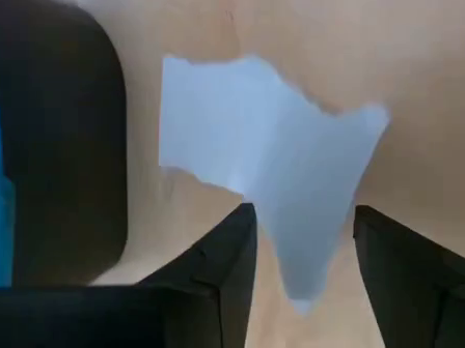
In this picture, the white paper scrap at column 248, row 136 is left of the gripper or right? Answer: Left.
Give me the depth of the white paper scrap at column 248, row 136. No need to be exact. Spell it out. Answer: Fourteen centimetres.
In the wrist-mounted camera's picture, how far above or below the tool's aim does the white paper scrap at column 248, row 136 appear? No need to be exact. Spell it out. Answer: Up by two centimetres.
